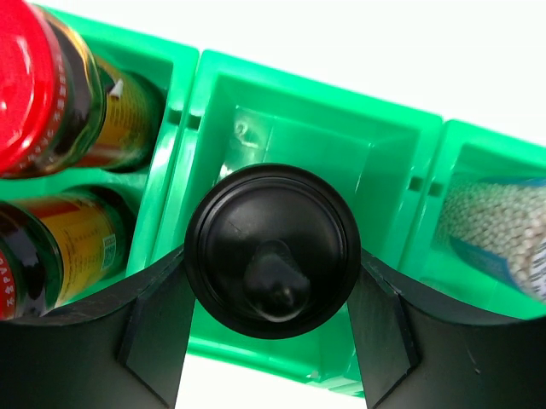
Give a pixel on a green tray, and its distance along the optical axis in millimeters. Don't guess: give n/a if it isn't shown.
[323, 88], 159 mm
depth of the black-capped bottle
(in millimeters) No need to be exact. Digits only. Don't guess: give n/a if it isn't shown.
104
So how far away from us is the spot at pixel [473, 317] in this picture? (in millimeters) No need to be exact. Digits only.
64
